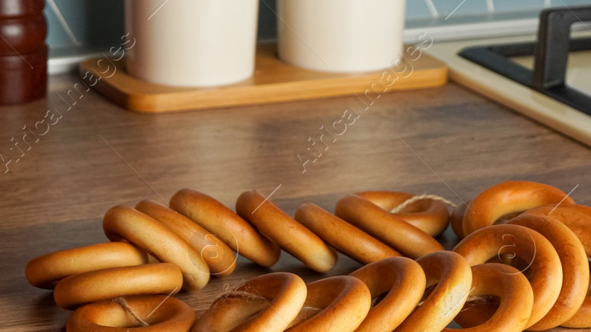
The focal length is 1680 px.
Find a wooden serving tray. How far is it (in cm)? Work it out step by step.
Pixel: (258, 88)
Opposite edges: (86, 84), (447, 76)
Size in the image = sqrt((447 - 86)^2 + (84 - 76)^2) = 361 px
True size: about 24.3 cm
Distance from the camera = focal length * true size / size in the image = 1680 * 24.3 / 361 = 113.1 cm
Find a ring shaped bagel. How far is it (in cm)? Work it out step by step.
Pixel: (117, 284)
Opposite edges: (53, 293), (181, 275)
Size in the image = sqrt((181 - 53)^2 + (293 - 275)^2) = 129 px
True size: about 6.3 cm
Distance from the camera = focal length * true size / size in the image = 1680 * 6.3 / 129 = 82.0 cm
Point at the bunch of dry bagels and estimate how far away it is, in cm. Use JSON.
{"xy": [341, 310], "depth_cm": 78.7}
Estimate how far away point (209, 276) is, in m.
0.858
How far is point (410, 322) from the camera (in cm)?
79.5
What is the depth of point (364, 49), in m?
1.150
